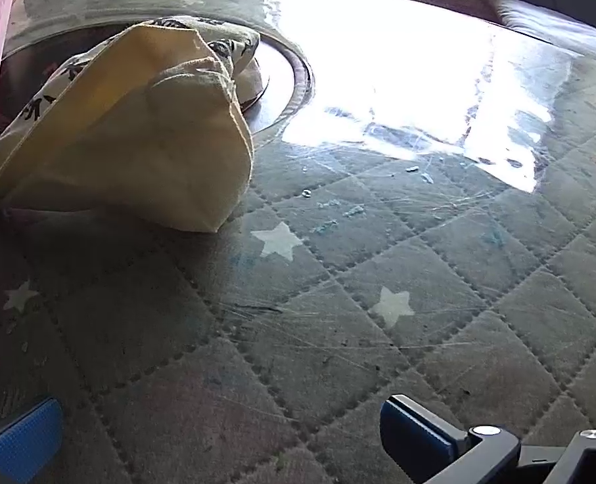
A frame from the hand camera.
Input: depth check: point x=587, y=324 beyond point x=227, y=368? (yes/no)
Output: Yes
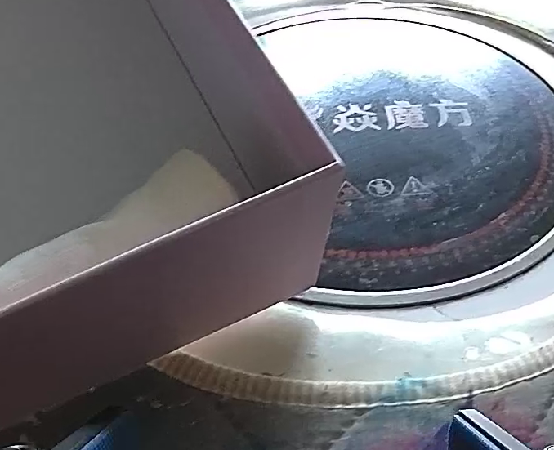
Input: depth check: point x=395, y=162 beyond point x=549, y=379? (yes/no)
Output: Yes
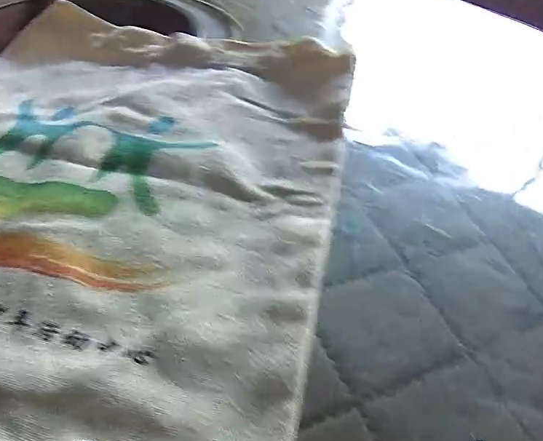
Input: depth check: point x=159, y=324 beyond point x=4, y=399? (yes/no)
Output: Yes
